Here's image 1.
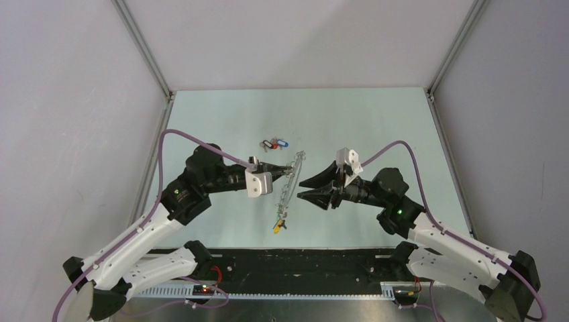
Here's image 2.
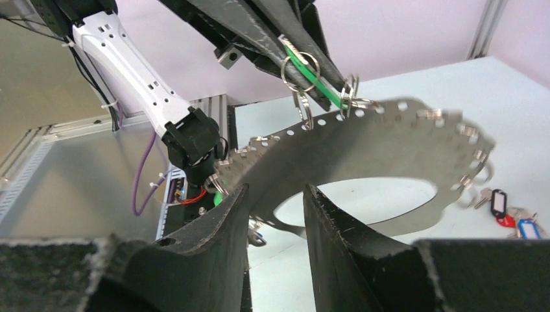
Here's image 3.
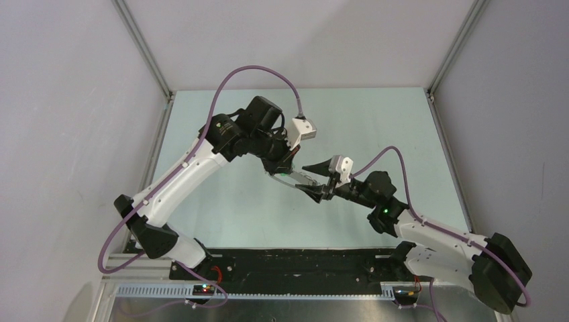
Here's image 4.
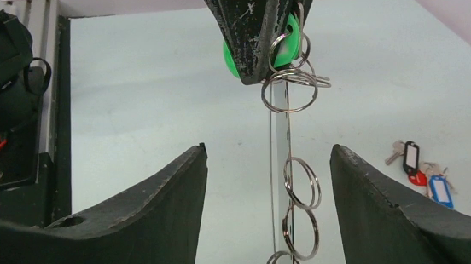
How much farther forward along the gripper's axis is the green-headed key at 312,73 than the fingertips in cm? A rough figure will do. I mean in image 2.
3 cm
